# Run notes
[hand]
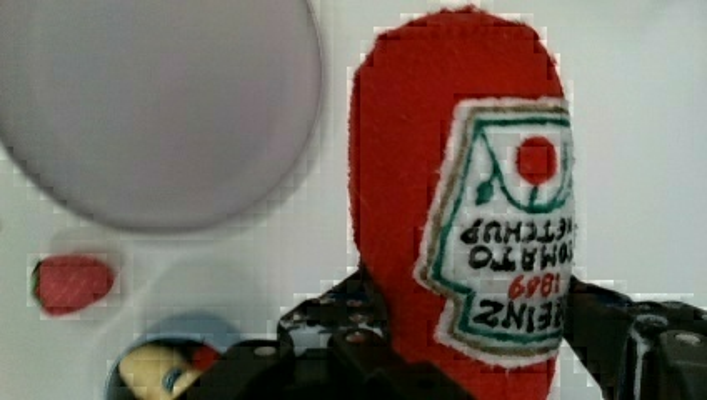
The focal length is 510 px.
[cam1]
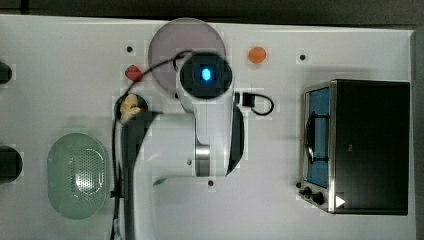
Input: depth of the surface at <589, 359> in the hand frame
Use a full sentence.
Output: The picture puts the surface at <589, 359> in the hand frame at a depth of 14.0 cm.
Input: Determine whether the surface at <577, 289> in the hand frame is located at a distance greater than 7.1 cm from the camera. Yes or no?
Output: Yes.
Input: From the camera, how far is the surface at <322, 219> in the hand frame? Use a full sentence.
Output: The depth of the surface at <322, 219> in the hand frame is 36.0 cm.
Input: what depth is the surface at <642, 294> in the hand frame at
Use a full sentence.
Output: The camera sees the surface at <642, 294> in the hand frame at a depth of 33.8 cm.
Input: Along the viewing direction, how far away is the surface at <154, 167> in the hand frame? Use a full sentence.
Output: Measured from the camera, the surface at <154, 167> in the hand frame is 36.1 cm away.
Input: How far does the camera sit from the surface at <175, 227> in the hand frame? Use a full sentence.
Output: The surface at <175, 227> in the hand frame lies at roughly 36.3 cm from the camera.
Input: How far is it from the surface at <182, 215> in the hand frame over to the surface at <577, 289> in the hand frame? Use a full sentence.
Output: The direct distance between the surface at <182, 215> in the hand frame and the surface at <577, 289> in the hand frame works out to 28.7 cm.
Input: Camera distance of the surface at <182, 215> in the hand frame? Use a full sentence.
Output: The distance from the camera to the surface at <182, 215> in the hand frame is 36.3 cm.
